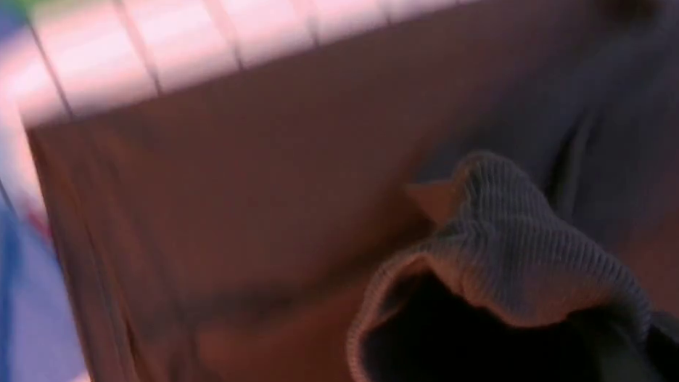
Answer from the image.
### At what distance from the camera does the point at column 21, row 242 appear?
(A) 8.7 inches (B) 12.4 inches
(B)

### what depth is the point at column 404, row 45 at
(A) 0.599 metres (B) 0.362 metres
(B)

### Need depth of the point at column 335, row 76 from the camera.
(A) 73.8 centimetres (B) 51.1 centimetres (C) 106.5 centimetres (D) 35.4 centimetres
(D)

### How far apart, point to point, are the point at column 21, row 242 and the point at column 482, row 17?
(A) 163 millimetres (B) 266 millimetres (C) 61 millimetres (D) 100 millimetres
(B)

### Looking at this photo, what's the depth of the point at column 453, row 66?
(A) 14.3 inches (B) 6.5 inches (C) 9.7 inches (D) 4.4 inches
(A)

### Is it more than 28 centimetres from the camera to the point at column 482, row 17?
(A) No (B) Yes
(B)

